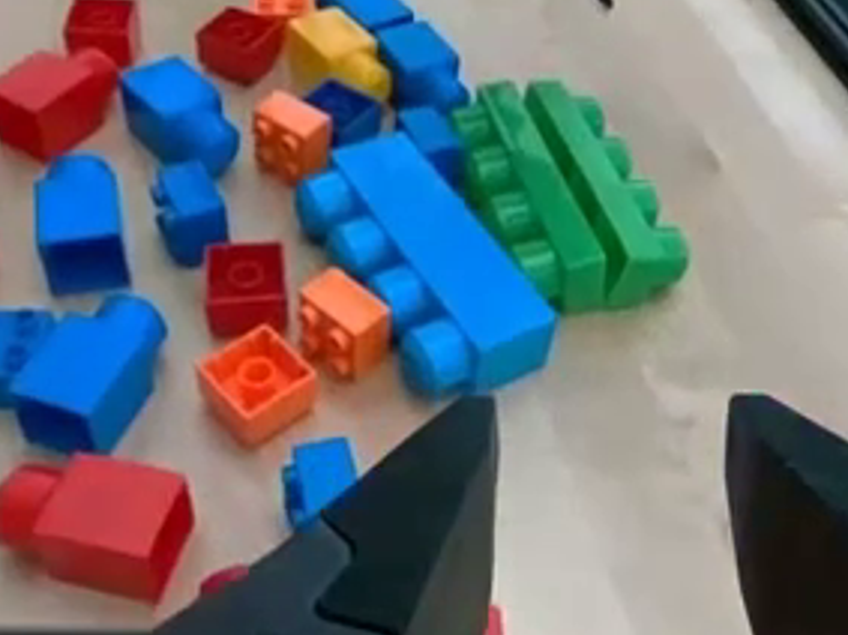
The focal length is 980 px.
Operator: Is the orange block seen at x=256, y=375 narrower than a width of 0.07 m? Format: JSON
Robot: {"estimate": true}
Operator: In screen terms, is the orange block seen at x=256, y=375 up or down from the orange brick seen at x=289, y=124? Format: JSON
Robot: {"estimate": "down"}
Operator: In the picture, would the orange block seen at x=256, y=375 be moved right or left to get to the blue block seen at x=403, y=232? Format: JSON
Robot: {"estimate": "right"}
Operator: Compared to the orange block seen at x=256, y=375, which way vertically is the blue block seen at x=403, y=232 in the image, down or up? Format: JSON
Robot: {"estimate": "up"}
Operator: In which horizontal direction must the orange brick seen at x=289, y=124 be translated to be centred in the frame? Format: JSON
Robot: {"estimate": "right"}
